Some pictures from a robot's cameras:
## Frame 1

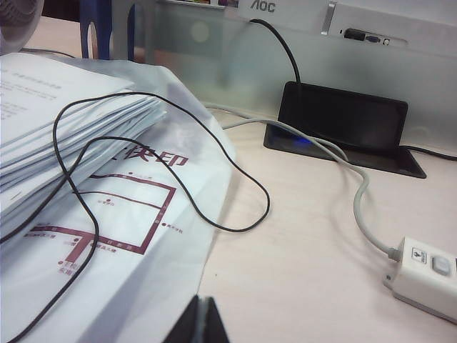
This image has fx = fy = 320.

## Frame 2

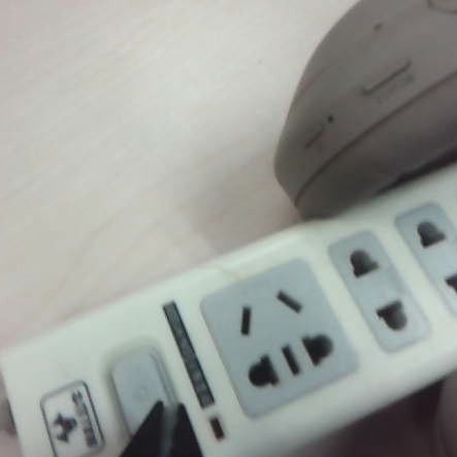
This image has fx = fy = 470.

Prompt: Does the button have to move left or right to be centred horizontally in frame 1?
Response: left

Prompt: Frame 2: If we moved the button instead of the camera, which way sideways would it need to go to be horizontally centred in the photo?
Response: right

